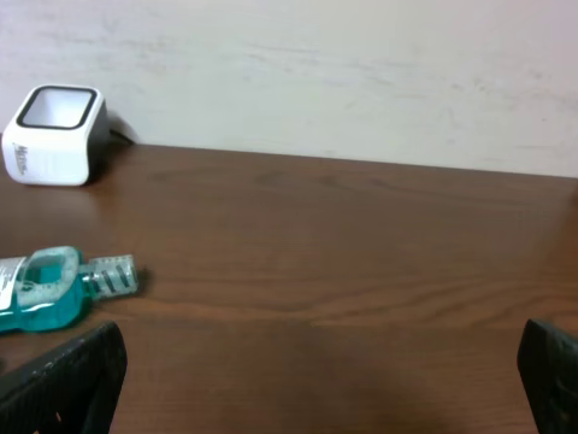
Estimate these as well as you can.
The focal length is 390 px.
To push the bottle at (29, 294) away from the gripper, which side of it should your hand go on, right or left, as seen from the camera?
right
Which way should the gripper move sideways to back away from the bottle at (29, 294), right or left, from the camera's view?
right
